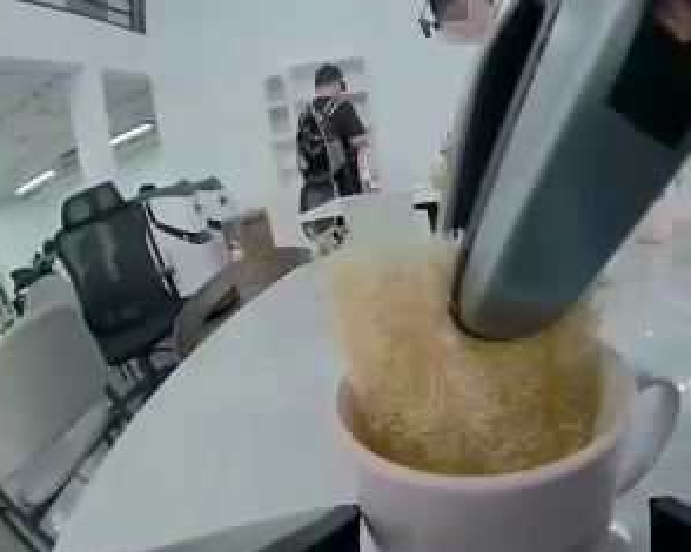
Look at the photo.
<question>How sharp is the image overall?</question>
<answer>Somewhat soft and blurry.</answer>
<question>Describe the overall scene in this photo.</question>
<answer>A gripper is working over a cup on a table, with a mass of thin, tan strands at the cup's opening. Behind it is a bright indoor room with chairs. A person wearing a backpack stands near wall shelves in the background.</answer>
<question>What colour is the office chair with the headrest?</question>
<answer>The office chair with the headrest is black.</answer>
<question>Does the camera see pixel (374, 327) at a greater distance than the white cup at (499, 527)?</question>
<answer>yes</answer>
